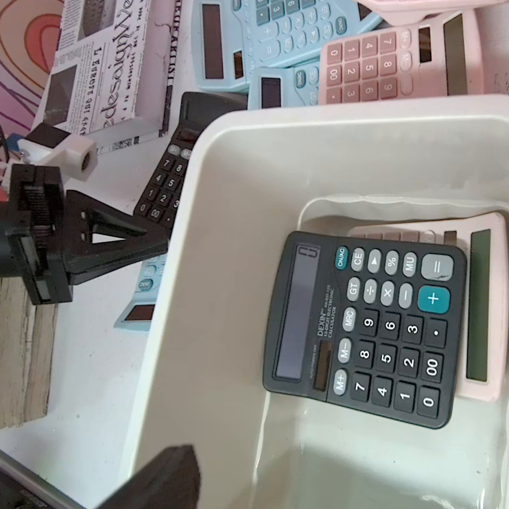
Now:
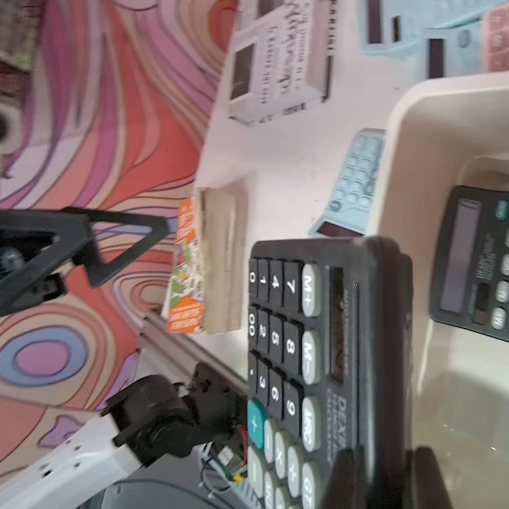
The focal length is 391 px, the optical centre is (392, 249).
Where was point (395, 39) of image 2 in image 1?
[238, 75]
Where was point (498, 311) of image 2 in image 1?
[340, 374]
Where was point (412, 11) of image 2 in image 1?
[253, 47]
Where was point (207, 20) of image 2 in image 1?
[23, 36]
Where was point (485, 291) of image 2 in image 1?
[326, 351]
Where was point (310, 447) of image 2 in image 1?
out of view
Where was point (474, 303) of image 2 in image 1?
[314, 365]
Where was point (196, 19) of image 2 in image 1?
[5, 33]
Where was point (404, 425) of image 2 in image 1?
moved
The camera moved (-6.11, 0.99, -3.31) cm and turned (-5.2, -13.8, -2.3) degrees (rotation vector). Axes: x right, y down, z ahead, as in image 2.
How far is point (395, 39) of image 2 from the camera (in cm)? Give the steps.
Match in image 1: (238, 75)
Lens distortion: small, but non-square pixels can throw off triangulation
Depth ≈ 46.2 cm
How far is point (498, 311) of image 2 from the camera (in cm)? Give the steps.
Match in image 1: (340, 374)
Lens distortion: small, but non-square pixels can throw off triangulation
Depth ≈ 32.9 cm
